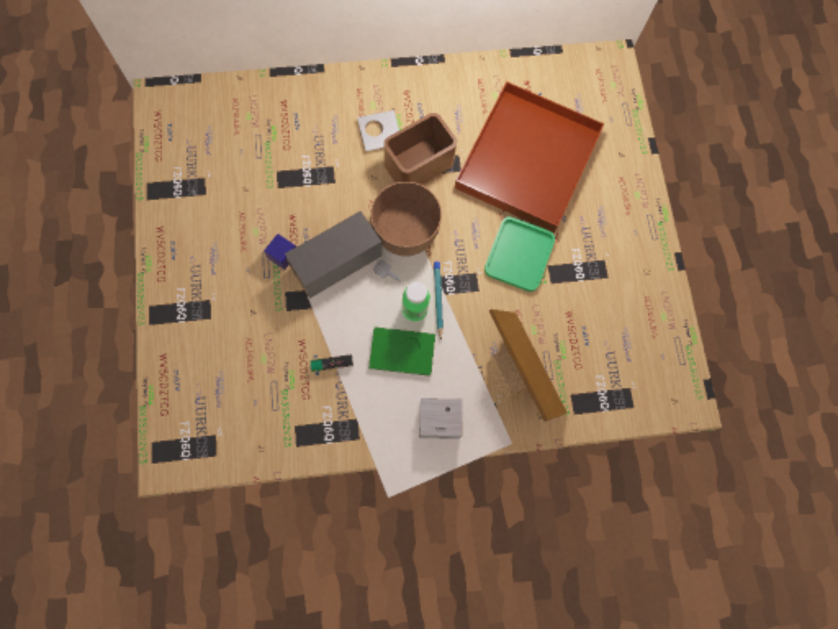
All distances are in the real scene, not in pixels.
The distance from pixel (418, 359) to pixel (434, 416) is 10.0 centimetres.
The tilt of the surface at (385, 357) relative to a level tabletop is 0°.
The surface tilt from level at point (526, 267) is 0°.
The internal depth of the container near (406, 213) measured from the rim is 5.8 centimetres.
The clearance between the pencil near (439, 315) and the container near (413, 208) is 2.4 centimetres.
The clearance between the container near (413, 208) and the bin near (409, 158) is 1.2 centimetres.
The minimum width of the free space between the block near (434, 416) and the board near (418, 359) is 4.1 centimetres.
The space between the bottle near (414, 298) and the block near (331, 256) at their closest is 8.2 centimetres.
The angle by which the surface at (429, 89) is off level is 0°.
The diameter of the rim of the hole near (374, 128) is 3.2 centimetres.
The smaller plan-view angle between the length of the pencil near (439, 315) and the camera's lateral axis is 88°.
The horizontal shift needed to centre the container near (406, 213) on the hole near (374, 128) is 18.8 centimetres.
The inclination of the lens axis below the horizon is 74°.
